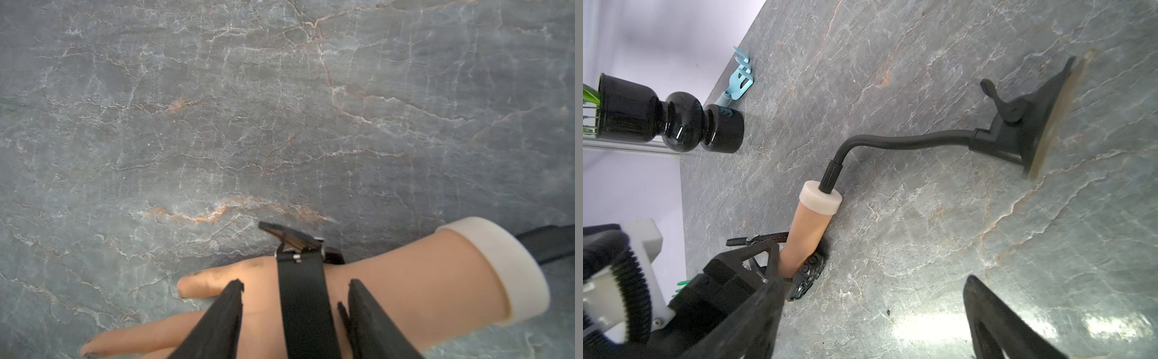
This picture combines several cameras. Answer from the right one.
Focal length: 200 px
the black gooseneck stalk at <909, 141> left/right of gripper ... right
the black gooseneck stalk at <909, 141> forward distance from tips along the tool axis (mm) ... 127
